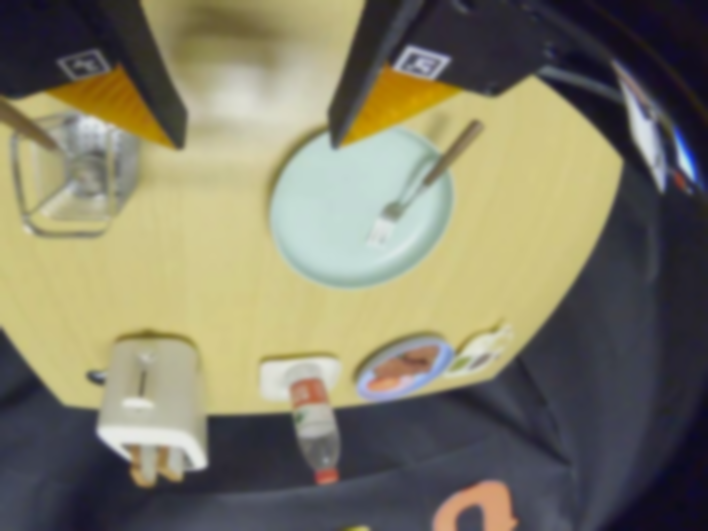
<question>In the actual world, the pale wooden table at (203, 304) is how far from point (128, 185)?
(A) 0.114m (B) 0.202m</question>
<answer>B</answer>
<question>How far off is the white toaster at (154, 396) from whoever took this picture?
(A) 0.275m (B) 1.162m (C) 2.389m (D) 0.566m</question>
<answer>A</answer>
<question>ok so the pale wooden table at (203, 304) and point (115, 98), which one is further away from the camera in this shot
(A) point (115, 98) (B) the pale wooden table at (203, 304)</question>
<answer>B</answer>
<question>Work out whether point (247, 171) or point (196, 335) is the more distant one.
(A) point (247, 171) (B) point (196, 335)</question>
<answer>B</answer>
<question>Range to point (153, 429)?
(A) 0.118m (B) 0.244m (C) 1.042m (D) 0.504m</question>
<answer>B</answer>
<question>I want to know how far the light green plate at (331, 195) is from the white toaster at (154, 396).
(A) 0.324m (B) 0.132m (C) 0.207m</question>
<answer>A</answer>
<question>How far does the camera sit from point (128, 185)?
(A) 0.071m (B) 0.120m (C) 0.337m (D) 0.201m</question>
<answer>D</answer>
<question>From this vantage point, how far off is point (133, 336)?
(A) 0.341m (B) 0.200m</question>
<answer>A</answer>
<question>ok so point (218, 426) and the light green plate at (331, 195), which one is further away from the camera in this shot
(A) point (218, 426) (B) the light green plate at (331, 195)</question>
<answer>A</answer>
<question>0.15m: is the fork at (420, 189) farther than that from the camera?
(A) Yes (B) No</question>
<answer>A</answer>
